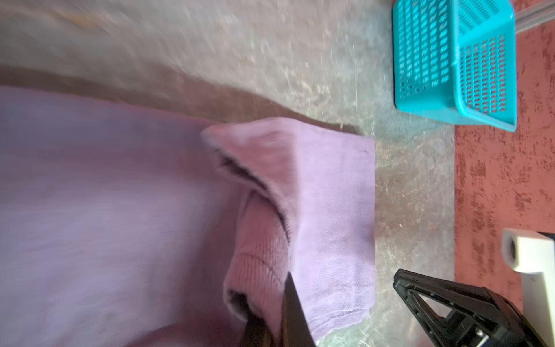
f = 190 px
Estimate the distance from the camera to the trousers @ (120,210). 15.0 centimetres
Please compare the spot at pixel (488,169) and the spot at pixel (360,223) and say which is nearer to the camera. the spot at pixel (360,223)
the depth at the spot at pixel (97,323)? 14.1 centimetres
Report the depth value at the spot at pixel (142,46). 16.9 centimetres
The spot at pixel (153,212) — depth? 16.1 centimetres
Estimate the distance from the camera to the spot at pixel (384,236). 35.2 centimetres
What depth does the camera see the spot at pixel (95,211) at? 14.3 centimetres
